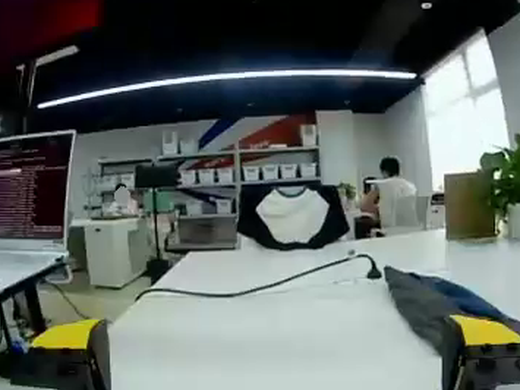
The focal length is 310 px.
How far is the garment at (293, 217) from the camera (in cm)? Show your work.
Real size ≈ 46.1 cm
Endpoints: (239, 217), (344, 217)
Size in pixels = 344 − 239 = 105 px
Depth = focal length × real size / size in pixels = 310 × 46.1 / 105 = 136.1 cm
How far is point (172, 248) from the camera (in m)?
4.51
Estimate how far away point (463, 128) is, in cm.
336.5
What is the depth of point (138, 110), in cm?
510.5
